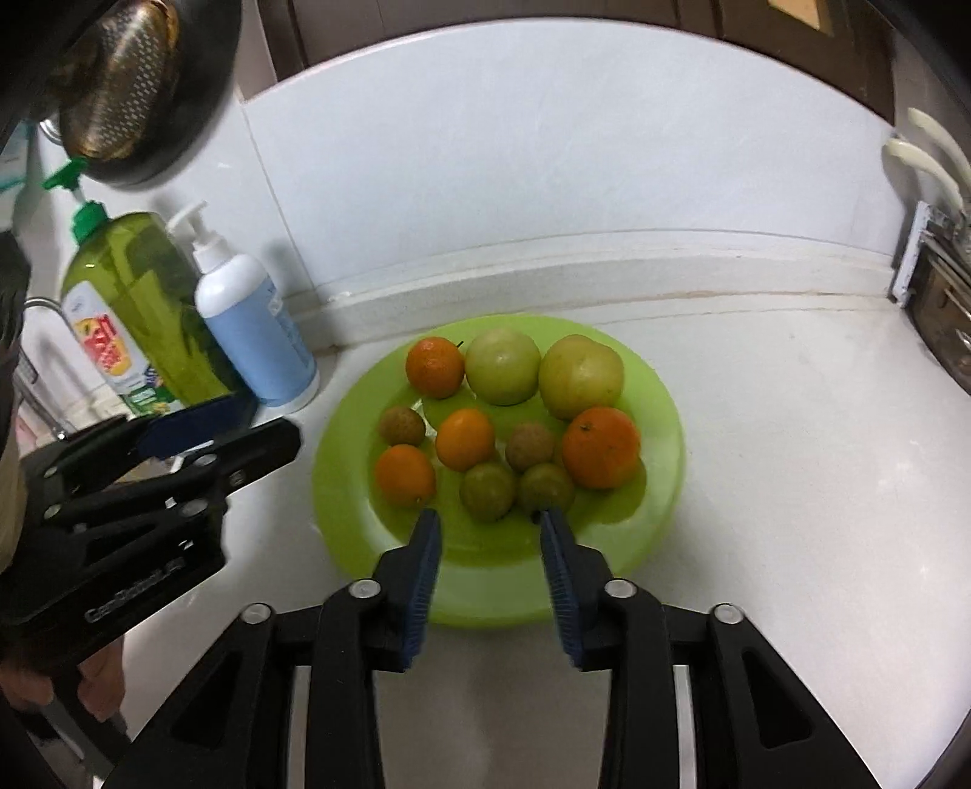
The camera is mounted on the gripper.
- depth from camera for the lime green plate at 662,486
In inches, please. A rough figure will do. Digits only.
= 7
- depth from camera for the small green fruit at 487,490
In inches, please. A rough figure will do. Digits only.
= 7
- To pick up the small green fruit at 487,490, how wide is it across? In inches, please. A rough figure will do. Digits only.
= 1
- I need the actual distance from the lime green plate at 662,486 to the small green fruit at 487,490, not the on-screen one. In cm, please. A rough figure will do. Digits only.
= 9
